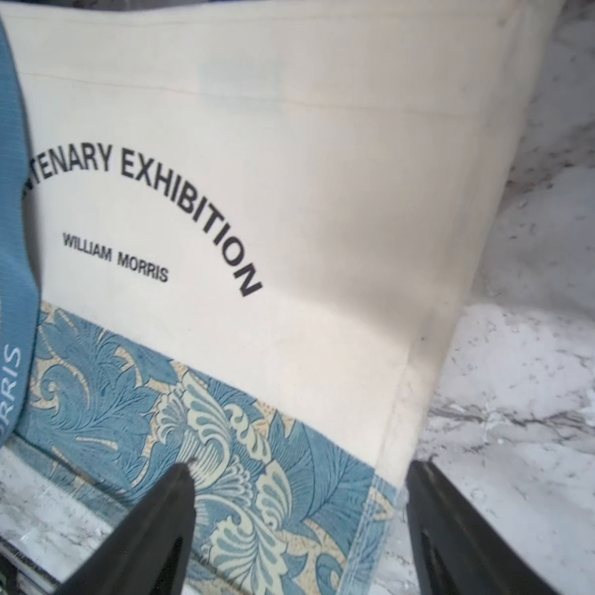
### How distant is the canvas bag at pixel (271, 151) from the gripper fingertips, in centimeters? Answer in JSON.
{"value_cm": 11.0}

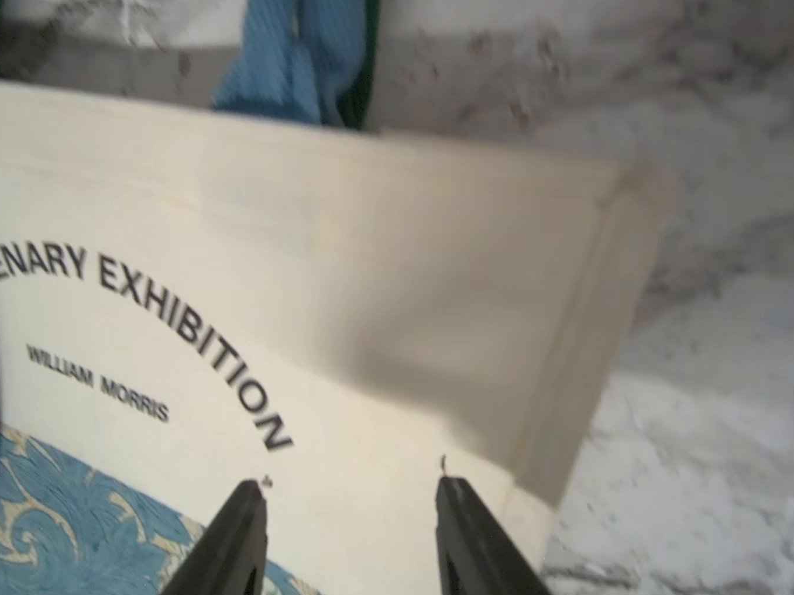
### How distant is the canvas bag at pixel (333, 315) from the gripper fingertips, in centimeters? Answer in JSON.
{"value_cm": 4.5}

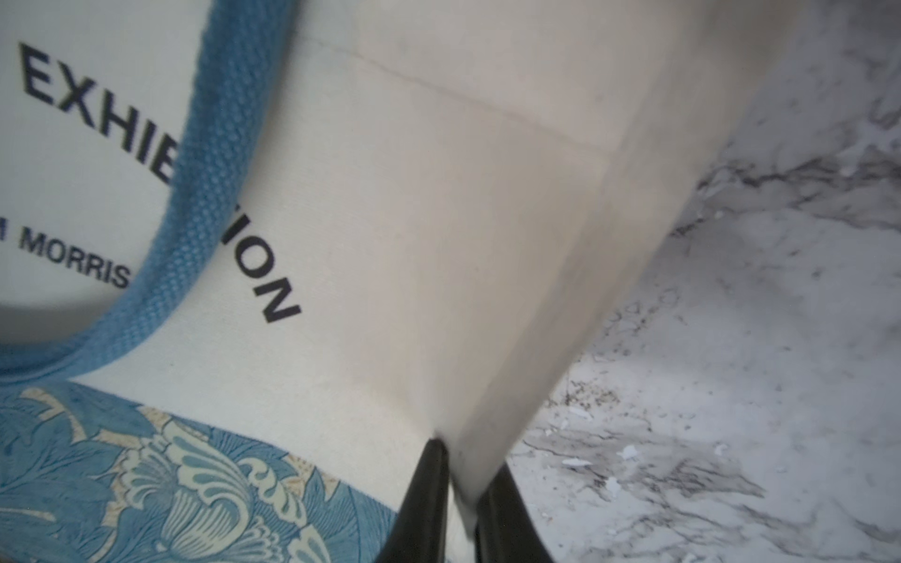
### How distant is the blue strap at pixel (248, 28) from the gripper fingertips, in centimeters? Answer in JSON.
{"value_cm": 11.2}

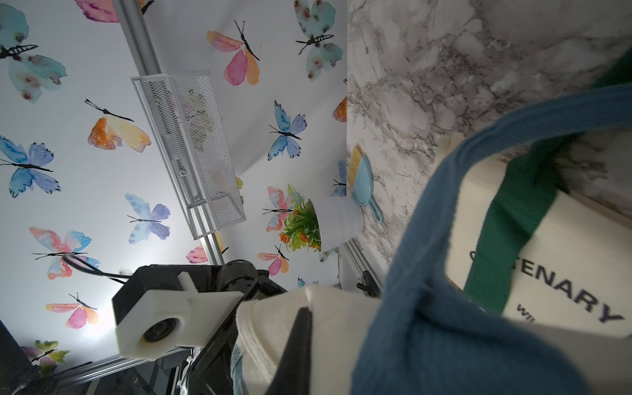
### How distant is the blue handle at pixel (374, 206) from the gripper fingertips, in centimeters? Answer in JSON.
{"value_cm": 37.7}

